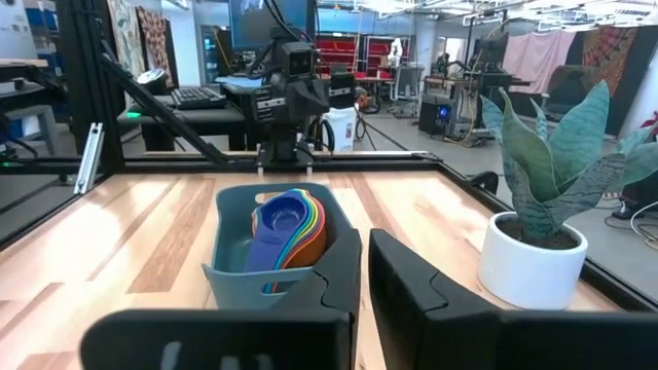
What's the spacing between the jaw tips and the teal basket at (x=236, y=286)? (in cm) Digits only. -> 17.7
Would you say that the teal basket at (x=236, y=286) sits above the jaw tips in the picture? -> no
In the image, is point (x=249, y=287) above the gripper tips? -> no
